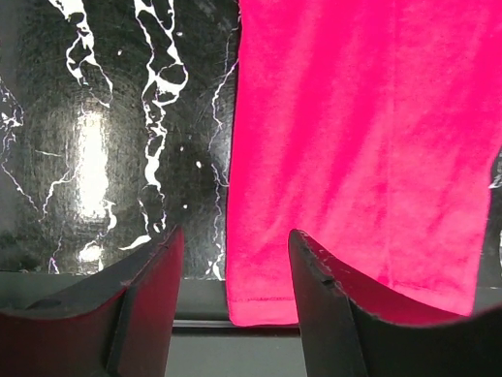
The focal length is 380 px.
How far must I translate sideways so my jaws align with the cloth at pixel x=377, y=60?
Answer: 93mm to the right
After a 62mm push forward along its pointing axis, is the end effector still shy of the cloth at pixel x=377, y=60? Yes or no?
Answer: yes
